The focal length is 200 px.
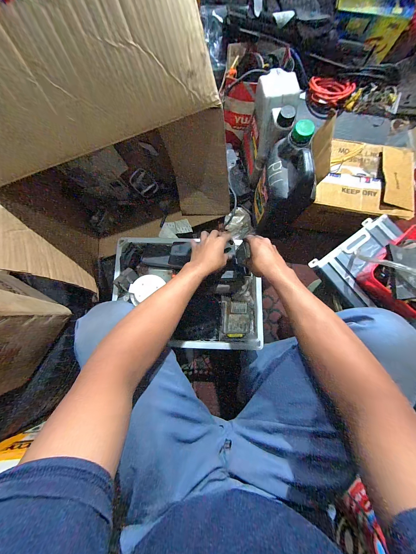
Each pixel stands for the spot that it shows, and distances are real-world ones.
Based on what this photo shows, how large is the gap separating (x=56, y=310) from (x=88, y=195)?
0.378 metres

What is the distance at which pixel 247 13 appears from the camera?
61.2 centimetres

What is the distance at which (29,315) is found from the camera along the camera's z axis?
14.93 inches

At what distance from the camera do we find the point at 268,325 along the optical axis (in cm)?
69.9

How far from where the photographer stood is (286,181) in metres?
0.489

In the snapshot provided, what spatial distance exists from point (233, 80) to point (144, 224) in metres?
0.534

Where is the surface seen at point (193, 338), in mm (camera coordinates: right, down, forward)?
(-44, 183, 590)

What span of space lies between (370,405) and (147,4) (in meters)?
0.606

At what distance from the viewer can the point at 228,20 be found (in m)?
0.640

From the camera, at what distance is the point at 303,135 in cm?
45.4

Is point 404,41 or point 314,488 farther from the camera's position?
point 404,41

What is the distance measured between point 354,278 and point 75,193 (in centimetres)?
79.8

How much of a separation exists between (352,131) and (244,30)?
1.554 ft

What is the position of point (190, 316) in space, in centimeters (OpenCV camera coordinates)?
(-5.0, 11.4, 58.0)

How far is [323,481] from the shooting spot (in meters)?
0.313

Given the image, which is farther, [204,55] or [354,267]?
[354,267]

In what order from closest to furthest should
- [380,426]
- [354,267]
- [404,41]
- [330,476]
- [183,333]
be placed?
[380,426]
[330,476]
[354,267]
[183,333]
[404,41]

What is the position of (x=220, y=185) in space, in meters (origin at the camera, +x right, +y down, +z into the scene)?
(0.040, -0.296, 0.641)

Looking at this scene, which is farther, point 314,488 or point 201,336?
point 201,336

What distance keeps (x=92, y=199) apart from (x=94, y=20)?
17.12 inches

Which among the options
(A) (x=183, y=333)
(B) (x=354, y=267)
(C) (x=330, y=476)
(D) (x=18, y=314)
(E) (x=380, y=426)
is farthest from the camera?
(A) (x=183, y=333)

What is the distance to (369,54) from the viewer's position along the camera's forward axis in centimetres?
69.7

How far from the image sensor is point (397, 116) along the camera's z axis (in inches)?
31.99
